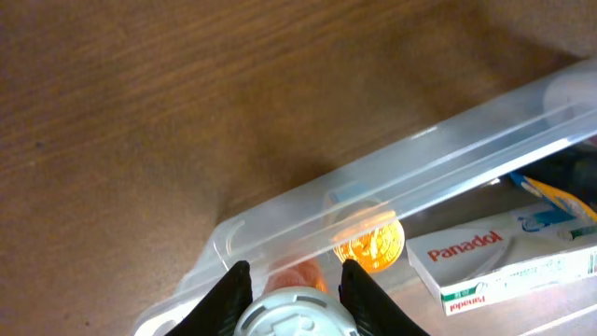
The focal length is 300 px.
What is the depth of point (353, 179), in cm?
21.2
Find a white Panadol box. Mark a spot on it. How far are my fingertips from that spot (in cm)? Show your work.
Where the fingertips would meet: pixel (296, 276), depth ~ 9.5 cm
White Panadol box: pixel (519, 251), depth ~ 17.9 cm
Ahead = object depth - fingertip depth = 17.9 - 9.5 = 8.4 cm
Right of the fingertips ~ 13.2 cm
Down from the fingertips ~ 1.6 cm
Distance = sqrt(ahead**2 + right**2 + down**2) = sqrt(8.4**2 + 13.2**2 + 1.6**2) = 15.7 cm
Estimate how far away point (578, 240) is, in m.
0.178
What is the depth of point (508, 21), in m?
0.191
